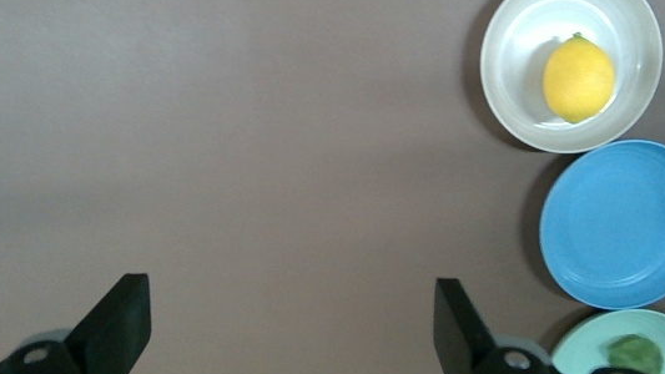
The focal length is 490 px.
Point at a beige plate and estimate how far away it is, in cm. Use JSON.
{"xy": [518, 30], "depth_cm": 52.1}
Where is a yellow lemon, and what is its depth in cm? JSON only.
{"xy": [578, 76], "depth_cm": 47.4}
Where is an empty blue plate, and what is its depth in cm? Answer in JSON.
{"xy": [625, 223], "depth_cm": 55.3}
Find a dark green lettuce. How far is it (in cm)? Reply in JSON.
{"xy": [634, 354], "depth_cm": 56.1}
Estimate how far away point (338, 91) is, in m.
0.527
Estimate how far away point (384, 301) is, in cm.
55.9
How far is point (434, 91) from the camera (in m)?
0.532
